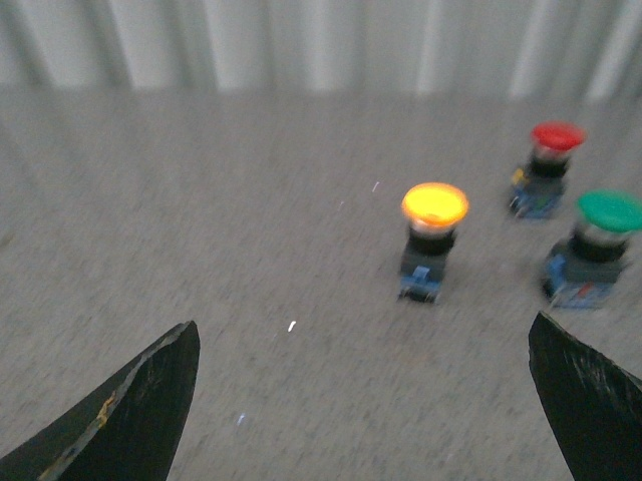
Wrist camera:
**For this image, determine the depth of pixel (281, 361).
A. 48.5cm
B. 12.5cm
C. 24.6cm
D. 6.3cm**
C.

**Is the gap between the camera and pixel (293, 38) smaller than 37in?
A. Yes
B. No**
A.

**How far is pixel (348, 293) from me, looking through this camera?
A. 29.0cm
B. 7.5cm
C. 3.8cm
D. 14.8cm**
A.

